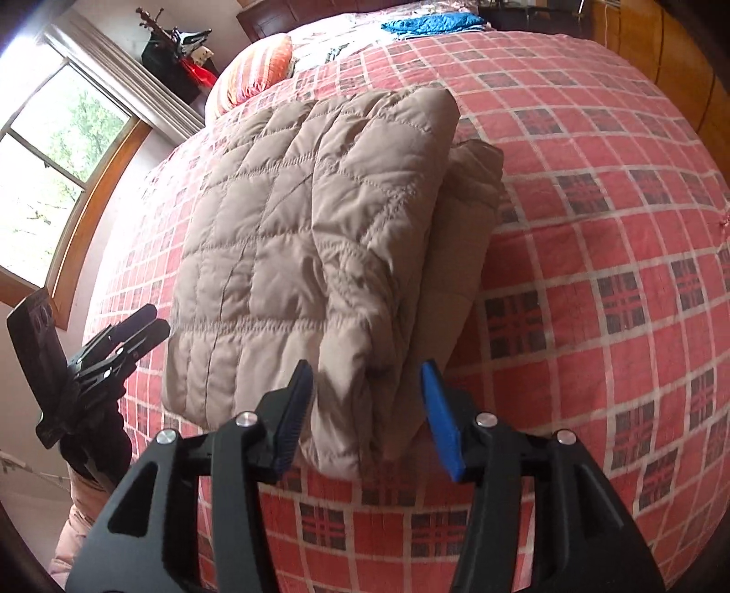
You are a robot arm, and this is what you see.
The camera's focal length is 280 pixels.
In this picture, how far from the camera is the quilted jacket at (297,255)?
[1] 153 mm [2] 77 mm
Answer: 1
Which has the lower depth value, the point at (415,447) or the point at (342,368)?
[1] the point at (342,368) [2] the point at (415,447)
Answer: 1
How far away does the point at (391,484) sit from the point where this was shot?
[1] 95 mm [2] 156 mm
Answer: 2
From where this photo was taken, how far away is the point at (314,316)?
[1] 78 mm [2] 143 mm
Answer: 2
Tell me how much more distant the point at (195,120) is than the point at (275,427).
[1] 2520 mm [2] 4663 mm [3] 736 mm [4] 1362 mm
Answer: 4
